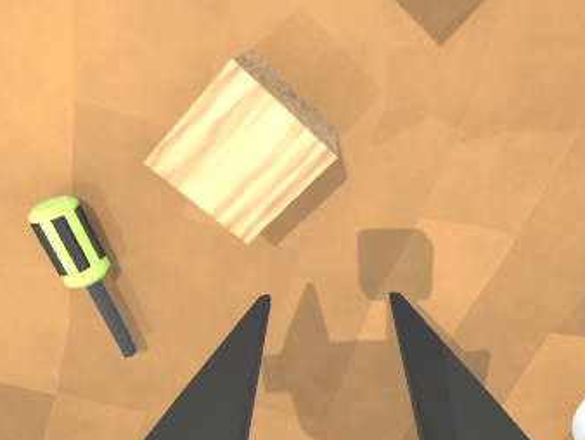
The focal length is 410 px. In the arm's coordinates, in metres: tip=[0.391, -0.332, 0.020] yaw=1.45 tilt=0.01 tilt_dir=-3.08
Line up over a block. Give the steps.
Block: pixel (246, 146)
Spot straight below the gripper: (328, 195)
Error right in the picture ≈ -0.030 m
Error up in the picture ≈ 0.041 m
Picture right, in the arm's axes = (cos(yaw), sin(yaw)) = (cos(1.45), sin(1.45)) = (0.121, 0.993)
Picture up, in the arm's axes = (-sin(yaw), cos(yaw)) = (-0.993, 0.121)
Move = error right × picture right + error up × picture up = -0.030 × (0.121, 0.993) + 0.041 × (-0.993, 0.121) = (-0.044, -0.025) m
Target = tip + move = (0.391, -0.332) + (-0.044, -0.025) = (0.347, -0.357) m
Length of the move = √((-0.044)² + (-0.025)²) = 0.051 m
Lined up before moving (within 0.02 m)? 0.051 ≥ 0.02, so no
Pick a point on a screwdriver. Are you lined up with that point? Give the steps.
Screwdriver: pixel (78, 258)
Spot straight below the gripper: (328, 195)
Error right in the picture ≈ -0.121 m
Error up in the picture ≈ -0.022 m
Picture right, in the arm's axes = (cos(yaw), sin(yaw)) = (cos(1.45), sin(1.45)) = (0.121, 0.993)
Picture up, in the arm's axes = (-sin(yaw), cos(yaw)) = (-0.993, 0.121)
Move = error right × picture right + error up × picture up = -0.121 × (0.121, 0.993) + (-0.022) × (-0.993, 0.121) = (0.007, -0.123) m
Target = tip + move = (0.391, -0.332) + (0.007, -0.123) = (0.398, -0.455) m
Length of the move = √(0.007² + (-0.123)²) = 0.123 m
Lined up (within 0.02 m)? 0.123 ≥ 0.02, so no
